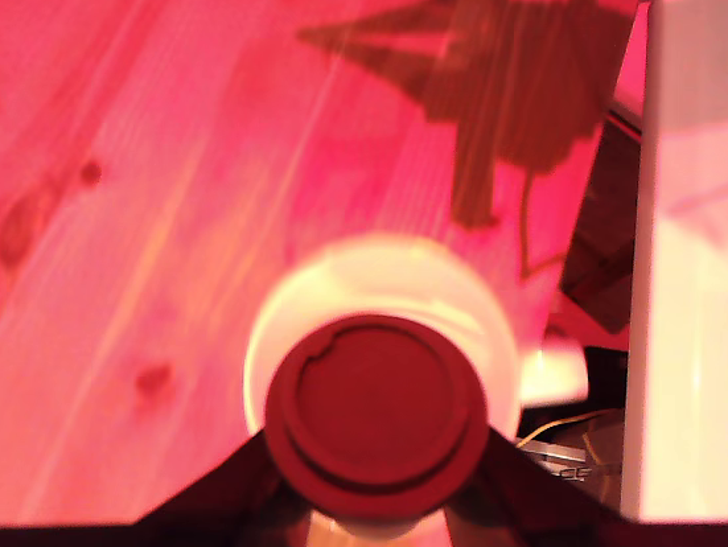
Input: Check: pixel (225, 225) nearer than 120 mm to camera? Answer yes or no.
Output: no
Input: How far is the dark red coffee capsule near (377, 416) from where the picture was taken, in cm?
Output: 8.3 cm, roughly.
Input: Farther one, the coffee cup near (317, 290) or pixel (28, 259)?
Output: I'd go with pixel (28, 259).
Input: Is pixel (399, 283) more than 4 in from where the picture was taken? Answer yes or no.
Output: yes
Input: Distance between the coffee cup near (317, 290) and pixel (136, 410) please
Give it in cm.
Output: About 11.4 cm apart.
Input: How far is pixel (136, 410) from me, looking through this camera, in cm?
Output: Somewhere near 25.3 cm.
